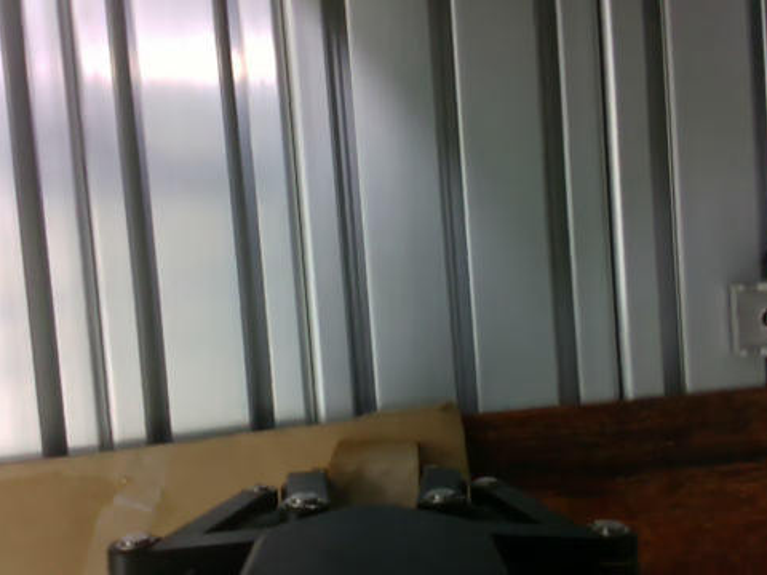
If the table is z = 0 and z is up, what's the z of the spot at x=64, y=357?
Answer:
It's 0 mm up.
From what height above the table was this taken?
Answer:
The camera is at 275 mm.
